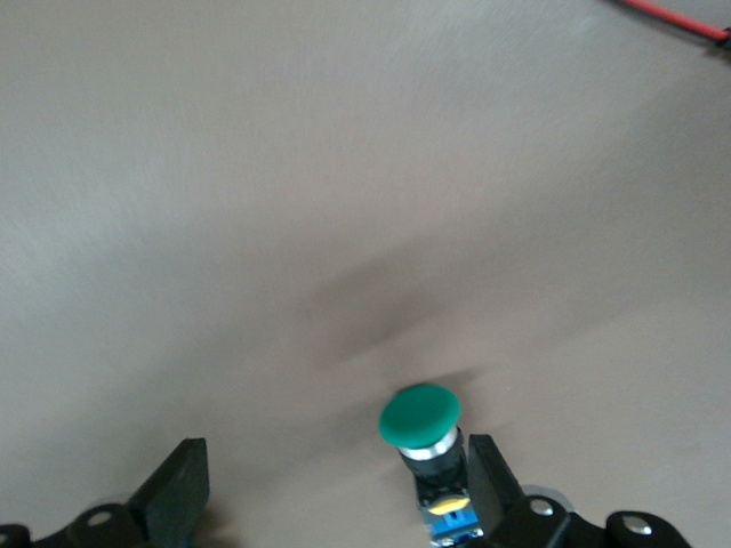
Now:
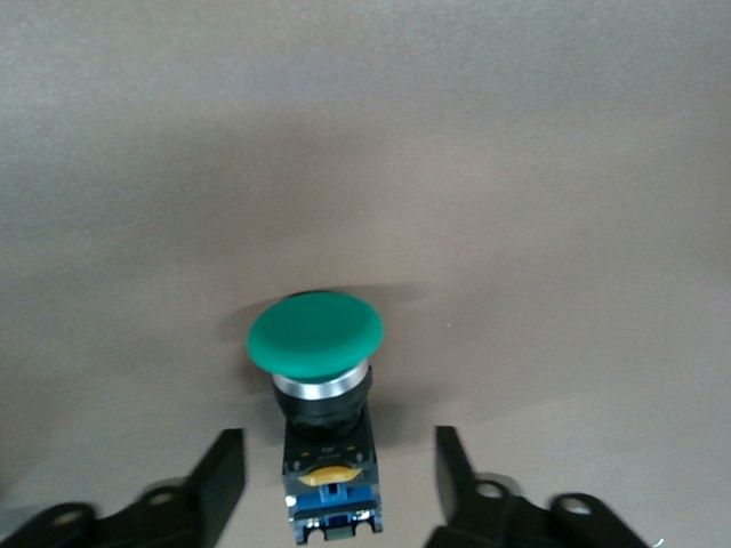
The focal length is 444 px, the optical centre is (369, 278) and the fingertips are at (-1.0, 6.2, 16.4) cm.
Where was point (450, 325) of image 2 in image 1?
[507, 388]
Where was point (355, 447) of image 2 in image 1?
[461, 484]
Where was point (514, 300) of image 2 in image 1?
[548, 360]
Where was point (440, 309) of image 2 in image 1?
[496, 379]
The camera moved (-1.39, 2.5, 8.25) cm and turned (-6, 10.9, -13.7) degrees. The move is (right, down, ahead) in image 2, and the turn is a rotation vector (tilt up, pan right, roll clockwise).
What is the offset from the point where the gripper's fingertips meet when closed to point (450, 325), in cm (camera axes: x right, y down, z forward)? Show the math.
Match in image 1: (507, 388)
Lens distortion: small
With the camera's turn undone = (507, 388) rotated by (6, -10.9, 13.7) degrees = (395, 355)
Parallax in x = 395 - 450 = -55 px
Pixels from centre = 395 - 369 = 26 px
Depth = (focal length * move right - pixels from centre * move ahead) / parallax = (444 * (-1.39) - 26 * 8.25) / (-55) = (-617.16 - 214.5) / (-55) = -831.66 / (-55) = 15.1 cm
Right of the camera = (x - centre x) * depth / focal length = (450 - 369) * 15.1 / 444 = 2.8 cm
Down from the camera = (y - centre y) * depth / focal length = (325 - 278) * 15.1 / 444 = 1.6 cm
From the fingertips = (right, down, depth) - fingertips = (2.8, 1.6, 15.1) - (-1.0, 6.2, 16.4) = (3.8, -4.6, -1.3) cm
Between the fingers? no
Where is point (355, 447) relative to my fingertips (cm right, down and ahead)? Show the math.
Match in image 1: (461, 484)
Lens distortion: small
With the camera's turn undone = (461, 484) rotated by (6, -10.9, 13.7) degrees = (331, 433)
Parallax in x = 331 - 355 = -24 px
Pixels from centre = 331 - 369 = -38 px
Depth = (focal length * move right - pixels from centre * move ahead) / parallax = (444 * (-1.39) - (-38) * 8.25) / (-24) = (-617.16 - (-313.5)) / (-24) = -303.66 / (-24) = 12.7 cm
Right of the camera = (x - centre x) * depth / focal length = (355 - 369) * 12.7 / 444 = -0.4 cm
Down from the camera = (y - centre y) * depth / focal length = (447 - 278) * 12.7 / 444 = 4.8 cm
From the fingertips = (right, down, depth) - fingertips = (-0.4, 4.8, 12.7) - (-1.0, 6.2, 16.4) = (0.6, -1.4, -3.7) cm
Between the fingers? maybe
